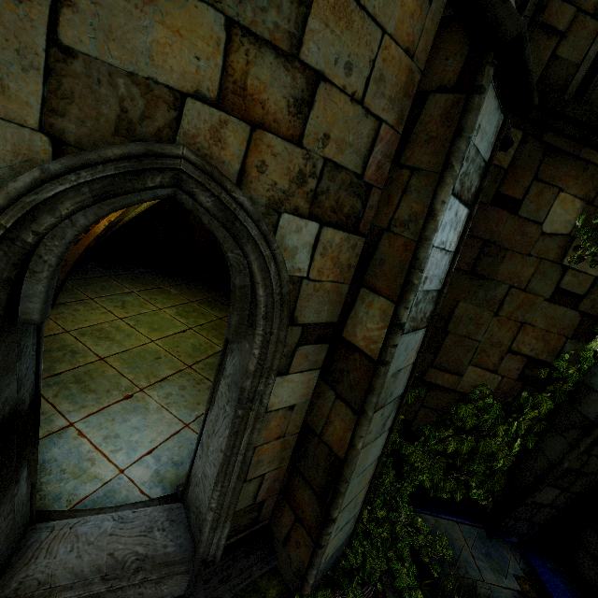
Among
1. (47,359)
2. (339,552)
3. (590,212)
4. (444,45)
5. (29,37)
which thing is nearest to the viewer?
(29,37)

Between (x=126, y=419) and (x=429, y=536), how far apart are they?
4.88 m

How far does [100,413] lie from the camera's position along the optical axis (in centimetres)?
462

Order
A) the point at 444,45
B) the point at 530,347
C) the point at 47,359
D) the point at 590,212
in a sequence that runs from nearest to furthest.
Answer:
1. the point at 444,45
2. the point at 590,212
3. the point at 530,347
4. the point at 47,359

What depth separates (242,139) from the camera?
1.78 meters

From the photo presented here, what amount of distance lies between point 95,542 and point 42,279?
284cm

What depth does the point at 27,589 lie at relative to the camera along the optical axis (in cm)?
257

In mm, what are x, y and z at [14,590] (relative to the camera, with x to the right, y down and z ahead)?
(-2414, 2478, 2537)

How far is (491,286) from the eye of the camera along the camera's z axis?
4.18 m

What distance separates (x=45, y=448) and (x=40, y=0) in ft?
15.4

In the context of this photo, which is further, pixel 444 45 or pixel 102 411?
pixel 102 411

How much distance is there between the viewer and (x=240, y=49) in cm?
161

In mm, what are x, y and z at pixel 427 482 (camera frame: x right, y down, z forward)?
(2006, 2866, 4668)

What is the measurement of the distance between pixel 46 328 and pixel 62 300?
1.26 meters

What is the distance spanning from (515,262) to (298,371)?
3.43 m

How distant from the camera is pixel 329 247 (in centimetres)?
247

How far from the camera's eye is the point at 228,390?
2781 mm

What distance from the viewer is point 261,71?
5.55 ft

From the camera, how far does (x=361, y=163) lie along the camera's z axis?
2.32 m

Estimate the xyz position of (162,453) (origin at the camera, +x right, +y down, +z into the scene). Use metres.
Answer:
(-1.99, 2.25, 4.36)

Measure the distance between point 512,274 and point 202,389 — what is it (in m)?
5.53

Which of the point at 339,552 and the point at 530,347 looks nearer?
the point at 339,552

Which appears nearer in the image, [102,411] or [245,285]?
[245,285]
